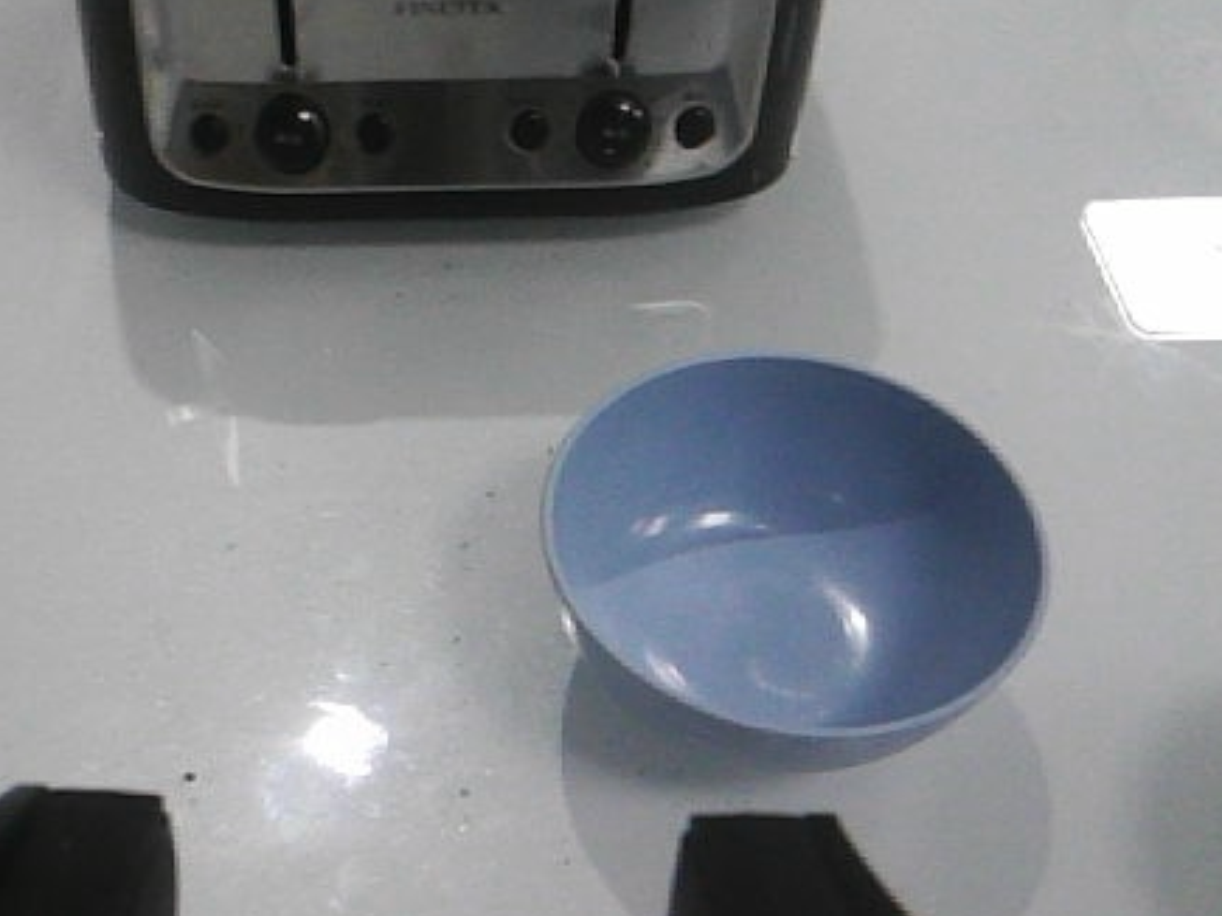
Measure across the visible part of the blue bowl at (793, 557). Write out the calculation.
Real span ≈ 13.2 cm
Edges: (553, 465), (1027, 642)
Span in pixels = √((1027 - 553)² + (642 - 465)²) = 506 px
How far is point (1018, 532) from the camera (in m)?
0.376
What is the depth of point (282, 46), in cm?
47.6
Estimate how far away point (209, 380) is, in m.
0.487
